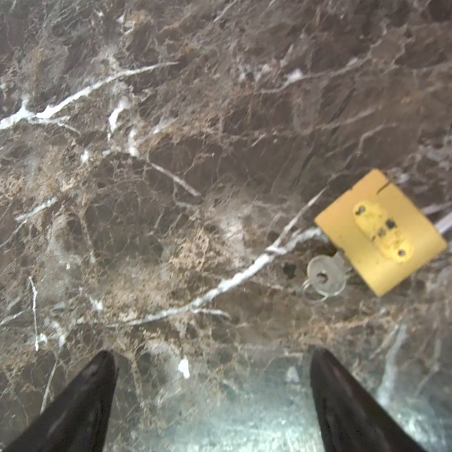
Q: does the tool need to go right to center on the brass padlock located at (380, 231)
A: Yes.
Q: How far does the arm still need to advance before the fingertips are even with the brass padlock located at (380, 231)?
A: 5.2cm.
